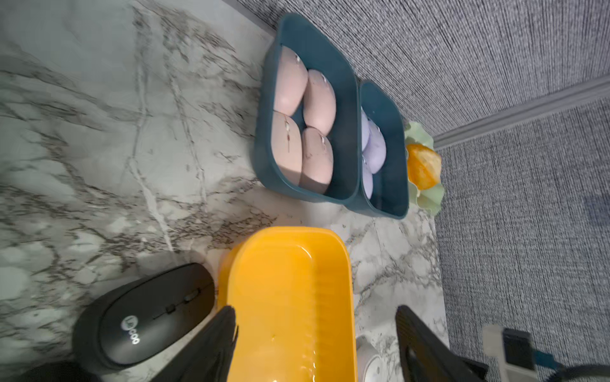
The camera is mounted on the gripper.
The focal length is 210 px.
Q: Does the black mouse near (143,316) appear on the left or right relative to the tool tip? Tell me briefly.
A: Confirmed: left.
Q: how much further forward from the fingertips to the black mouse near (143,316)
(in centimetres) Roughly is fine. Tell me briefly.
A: Approx. 5 cm.
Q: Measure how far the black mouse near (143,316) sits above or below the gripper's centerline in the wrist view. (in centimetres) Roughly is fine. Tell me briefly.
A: I'd say 7 cm down.
